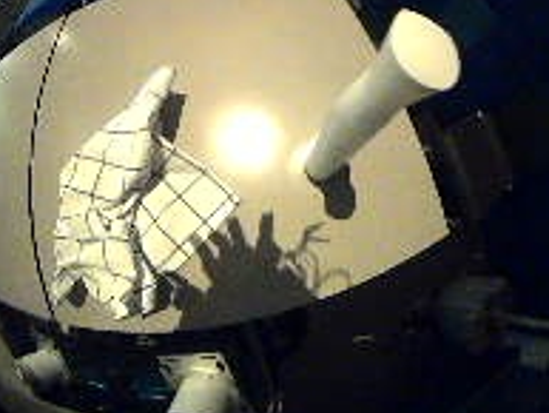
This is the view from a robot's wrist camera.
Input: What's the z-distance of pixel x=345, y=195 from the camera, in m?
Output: about 0.347 meters
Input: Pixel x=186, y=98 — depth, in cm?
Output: about 33.8 centimeters
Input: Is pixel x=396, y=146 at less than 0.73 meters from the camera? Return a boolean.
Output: true
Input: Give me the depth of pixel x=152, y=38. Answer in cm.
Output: about 33.6 centimeters
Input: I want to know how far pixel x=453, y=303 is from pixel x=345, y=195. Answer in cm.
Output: about 148.1 centimeters
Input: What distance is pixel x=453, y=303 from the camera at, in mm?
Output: about 1114 millimeters
